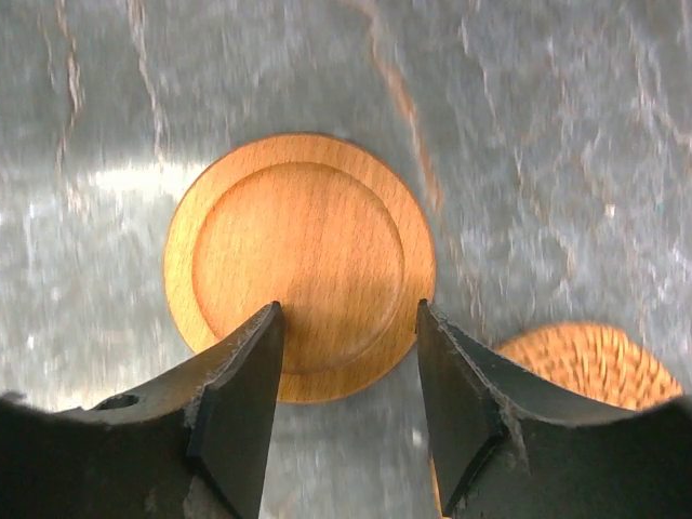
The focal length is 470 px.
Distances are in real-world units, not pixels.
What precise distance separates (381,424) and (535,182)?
0.102 metres

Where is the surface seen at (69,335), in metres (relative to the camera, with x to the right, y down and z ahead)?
(-0.093, 0.026, 0.159)

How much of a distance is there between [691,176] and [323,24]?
0.143 m

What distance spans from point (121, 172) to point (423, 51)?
0.367ft

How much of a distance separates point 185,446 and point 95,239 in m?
0.119

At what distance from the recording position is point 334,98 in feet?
0.531

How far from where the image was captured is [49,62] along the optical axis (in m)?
0.158

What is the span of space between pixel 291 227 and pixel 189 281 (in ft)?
0.126

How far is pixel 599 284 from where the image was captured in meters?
0.166

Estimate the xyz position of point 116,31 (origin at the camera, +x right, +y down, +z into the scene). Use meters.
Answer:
(-0.078, -0.077, 0.159)

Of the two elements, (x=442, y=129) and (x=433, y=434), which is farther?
(x=442, y=129)

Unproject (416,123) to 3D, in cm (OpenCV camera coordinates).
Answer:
(2.5, -4.7, 16.3)

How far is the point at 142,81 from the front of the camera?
0.522 feet

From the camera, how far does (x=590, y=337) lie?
16.0 centimetres

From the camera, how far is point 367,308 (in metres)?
0.159

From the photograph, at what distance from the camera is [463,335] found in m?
0.111

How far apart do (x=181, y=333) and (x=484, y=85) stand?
135mm

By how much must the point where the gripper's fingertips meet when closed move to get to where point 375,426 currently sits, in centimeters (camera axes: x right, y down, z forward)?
(0.9, 4.1, 1.4)

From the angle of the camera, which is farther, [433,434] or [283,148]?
[283,148]

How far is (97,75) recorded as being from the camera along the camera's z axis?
15.9 centimetres

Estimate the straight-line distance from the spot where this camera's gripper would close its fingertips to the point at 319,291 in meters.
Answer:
0.014

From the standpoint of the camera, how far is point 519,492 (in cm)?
6.0

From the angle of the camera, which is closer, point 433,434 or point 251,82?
point 433,434

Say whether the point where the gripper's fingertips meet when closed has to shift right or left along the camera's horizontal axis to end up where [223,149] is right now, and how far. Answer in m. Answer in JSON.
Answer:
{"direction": "left", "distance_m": 0.043}

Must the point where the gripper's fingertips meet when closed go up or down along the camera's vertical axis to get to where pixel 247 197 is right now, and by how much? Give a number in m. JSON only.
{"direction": "up", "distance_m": 0.038}
